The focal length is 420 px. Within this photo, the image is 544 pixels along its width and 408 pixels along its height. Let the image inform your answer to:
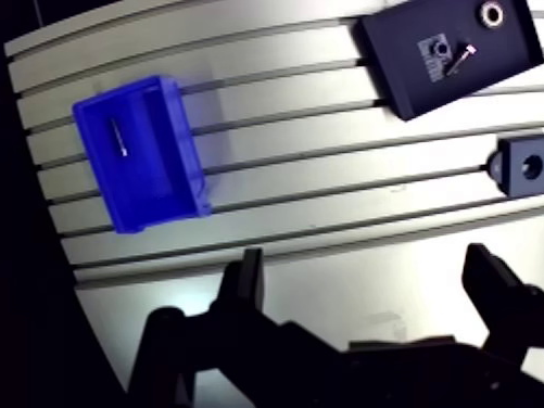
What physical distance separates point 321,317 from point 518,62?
16.94 inches

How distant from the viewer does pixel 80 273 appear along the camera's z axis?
546 millimetres

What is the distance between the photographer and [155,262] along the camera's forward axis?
0.54 m

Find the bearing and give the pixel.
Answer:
(494, 13)

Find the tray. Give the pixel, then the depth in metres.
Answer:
(490, 59), 0.434 metres

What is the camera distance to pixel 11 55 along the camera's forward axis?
0.43m

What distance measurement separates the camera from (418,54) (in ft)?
1.43

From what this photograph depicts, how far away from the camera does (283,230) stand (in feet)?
1.71

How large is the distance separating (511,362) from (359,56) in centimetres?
41.5

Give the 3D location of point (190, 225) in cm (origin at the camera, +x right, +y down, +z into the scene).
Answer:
(-10.2, 2.6, 51.8)

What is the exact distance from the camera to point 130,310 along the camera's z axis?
1.806 ft

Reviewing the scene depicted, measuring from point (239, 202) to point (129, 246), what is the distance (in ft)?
0.53

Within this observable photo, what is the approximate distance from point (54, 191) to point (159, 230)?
0.15m

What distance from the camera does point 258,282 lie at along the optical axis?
143mm

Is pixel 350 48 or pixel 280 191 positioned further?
pixel 280 191

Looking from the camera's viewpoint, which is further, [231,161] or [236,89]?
[231,161]

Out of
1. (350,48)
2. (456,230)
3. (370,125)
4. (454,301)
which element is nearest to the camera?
(350,48)

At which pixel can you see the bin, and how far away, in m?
(138,153), 0.482 m

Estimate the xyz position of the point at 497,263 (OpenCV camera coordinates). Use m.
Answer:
(0.084, 0.022, 0.139)

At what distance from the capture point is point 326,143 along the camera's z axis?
18.93 inches
